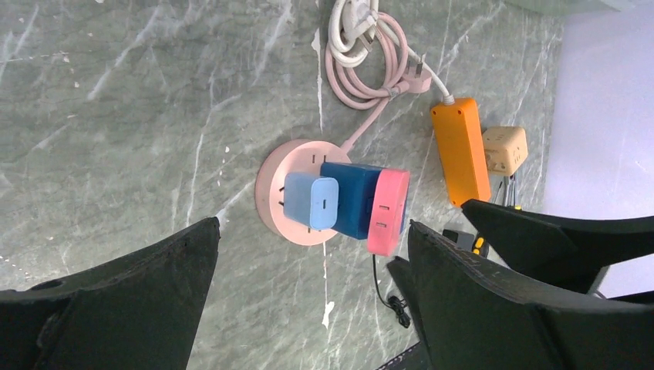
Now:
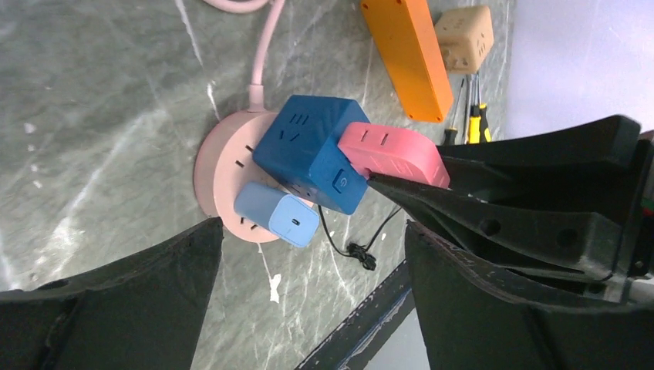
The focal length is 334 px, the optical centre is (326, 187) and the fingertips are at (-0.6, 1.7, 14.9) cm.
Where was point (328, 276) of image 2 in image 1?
[369, 320]
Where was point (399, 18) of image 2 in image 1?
[457, 124]
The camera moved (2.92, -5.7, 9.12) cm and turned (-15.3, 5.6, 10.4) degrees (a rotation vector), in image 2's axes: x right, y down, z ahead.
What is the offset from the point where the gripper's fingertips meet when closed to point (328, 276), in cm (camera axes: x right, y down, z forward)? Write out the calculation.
Match in image 1: (369, 320)
Lens distortion: small
Without the rotation = (369, 320) rotated by (15.3, -5.6, -10.4) degrees = (348, 218)
Disparity in y = 218 - 276 = -58 px
Pixels from centre = 218 - 187 = 31 px
Depth = (focal length × move down - pixels from centre × move ahead) / disparity = (334 × (-5.7) - 31 × 9.12) / (-58) = (-1903.8 - 282.72) / (-58) = -2186.52 / (-58) = 37.7 cm
Right of the camera = (x - centre x) × depth / focal length = (328 - 326) × 37.7 / 334 = 0.2 cm
Down from the camera = (y - centre y) × depth / focal length = (276 - 187) × 37.7 / 334 = 10.0 cm
Offset = (right, down, depth) - fingertips = (0.2, 10.0, 37.7) - (-0.6, 1.7, 14.9) = (0.8, 8.3, 22.8) cm
Between the fingers? no
